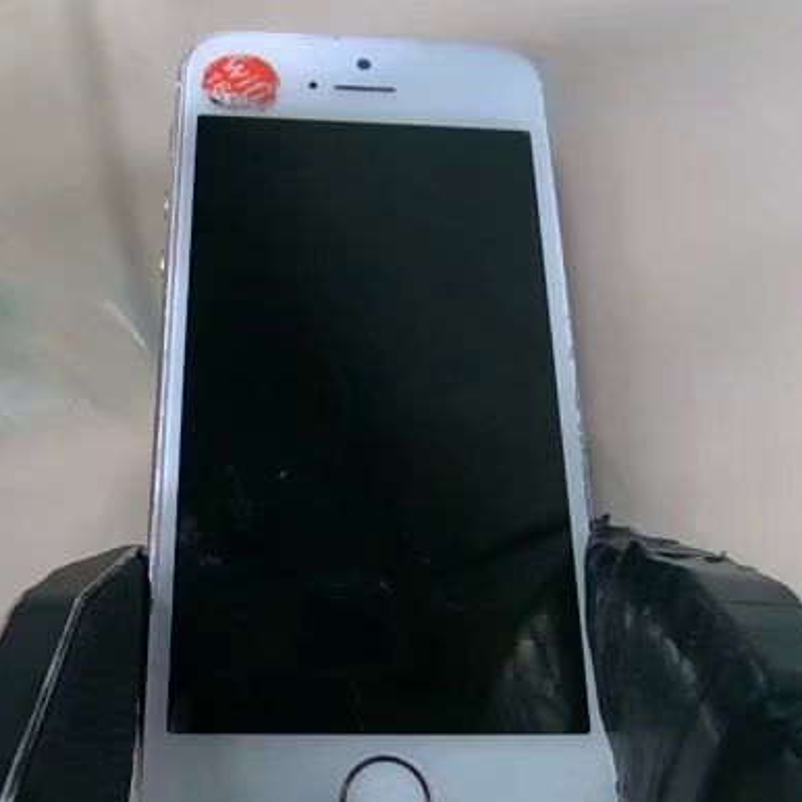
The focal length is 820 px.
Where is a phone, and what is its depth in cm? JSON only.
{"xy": [372, 705], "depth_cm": 9.3}
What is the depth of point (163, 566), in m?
0.098
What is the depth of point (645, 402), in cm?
11.5
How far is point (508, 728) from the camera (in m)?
0.093
